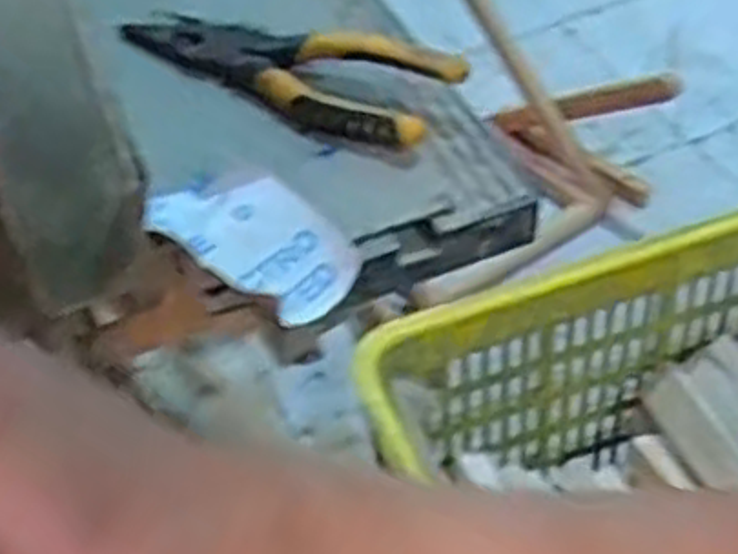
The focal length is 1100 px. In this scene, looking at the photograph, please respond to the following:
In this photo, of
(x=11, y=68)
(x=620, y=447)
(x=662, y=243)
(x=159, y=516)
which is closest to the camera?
(x=159, y=516)

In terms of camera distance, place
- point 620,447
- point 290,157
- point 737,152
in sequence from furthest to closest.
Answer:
point 737,152 → point 620,447 → point 290,157

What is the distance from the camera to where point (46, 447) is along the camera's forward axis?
230mm

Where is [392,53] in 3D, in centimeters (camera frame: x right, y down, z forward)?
(1.1, -10.7, 54.3)

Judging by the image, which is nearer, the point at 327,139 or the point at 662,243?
the point at 327,139

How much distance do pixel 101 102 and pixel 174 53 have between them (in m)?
0.105

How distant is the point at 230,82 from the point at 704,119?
3.100 ft

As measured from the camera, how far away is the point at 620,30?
4.990 ft

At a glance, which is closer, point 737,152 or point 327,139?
point 327,139

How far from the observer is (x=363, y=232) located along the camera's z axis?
0.490 metres

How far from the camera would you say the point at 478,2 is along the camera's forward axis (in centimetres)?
130.7

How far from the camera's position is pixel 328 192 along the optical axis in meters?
0.505

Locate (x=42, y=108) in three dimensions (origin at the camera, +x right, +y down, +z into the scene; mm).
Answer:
(-141, -73, 481)

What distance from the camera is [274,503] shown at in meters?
0.254

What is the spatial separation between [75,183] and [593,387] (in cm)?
50.1

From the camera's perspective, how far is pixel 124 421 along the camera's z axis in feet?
0.816

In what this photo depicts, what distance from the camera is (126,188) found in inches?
20.13

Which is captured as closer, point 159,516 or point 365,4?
point 159,516

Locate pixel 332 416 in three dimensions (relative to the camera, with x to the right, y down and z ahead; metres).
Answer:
(-0.036, 0.137, 1.076)

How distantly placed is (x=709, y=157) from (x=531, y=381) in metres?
0.607

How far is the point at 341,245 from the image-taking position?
47.4 centimetres

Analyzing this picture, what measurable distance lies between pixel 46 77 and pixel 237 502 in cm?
28.5

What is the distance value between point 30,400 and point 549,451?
0.737 m
